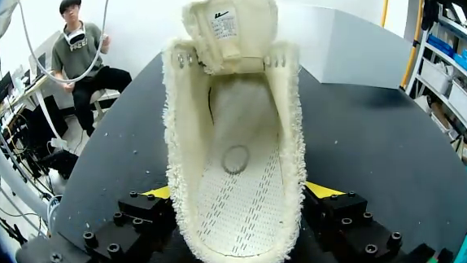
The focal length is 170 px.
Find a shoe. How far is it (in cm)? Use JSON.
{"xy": [237, 174], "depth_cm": 12.5}
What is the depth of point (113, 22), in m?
1.00
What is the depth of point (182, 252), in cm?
8.8
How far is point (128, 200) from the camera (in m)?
0.06
